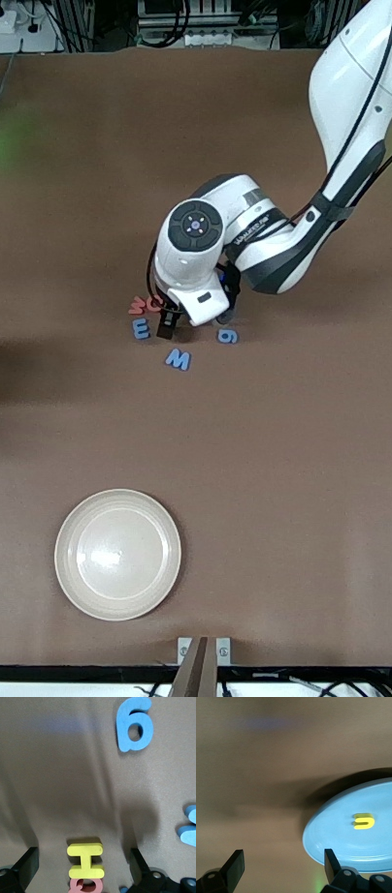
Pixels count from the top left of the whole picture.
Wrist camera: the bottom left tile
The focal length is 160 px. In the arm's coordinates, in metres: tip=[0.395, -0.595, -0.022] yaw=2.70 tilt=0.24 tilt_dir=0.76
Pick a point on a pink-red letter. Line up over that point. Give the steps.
Pink-red letter: at (87, 886)
Going straight down, the gripper lands at: (84, 856)
Offset right in the image ~ 0.004 m
Offset up in the image ~ -0.026 m
Image right, in the arm's axes = (cos(yaw), sin(yaw)) = (cos(2.70), sin(2.70)) = (-0.904, 0.427)
Image up, in the arm's axes = (-sin(yaw), cos(yaw)) = (-0.427, -0.904)
Move = offset right * image right + offset up * image up = 0.004 * (-0.904, 0.427) + (-0.026) * (-0.427, -0.904) = (0.007, 0.025) m
Goal = tip + move = (0.395, -0.595) + (0.007, 0.025) = (0.402, -0.570) m
Distance to move = sqrt(0.007**2 + 0.025**2) = 0.026 m
Lined up before the move (within 0.02 m)? 0.026 >= 0.02, so no
